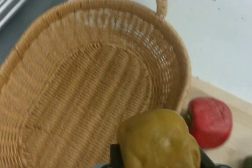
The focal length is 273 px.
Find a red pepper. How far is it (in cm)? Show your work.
Location: (210, 121)
Opposite edges: (207, 97), (210, 148)
Apparent size = sqrt((210 - 207)^2 + (148 - 97)^2) = 51 px
Actual size ≈ 7.6 cm
Distance from the camera = focal length * actual size / apparent size = 273 * 7.6 / 51 = 40.7 cm
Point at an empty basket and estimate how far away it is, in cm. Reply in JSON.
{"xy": [32, 117], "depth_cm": 45.1}
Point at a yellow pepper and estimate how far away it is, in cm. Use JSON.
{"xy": [160, 151], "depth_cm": 15.2}
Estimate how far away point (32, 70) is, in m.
0.465
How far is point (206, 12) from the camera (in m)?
0.534
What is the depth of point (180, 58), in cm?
43.2
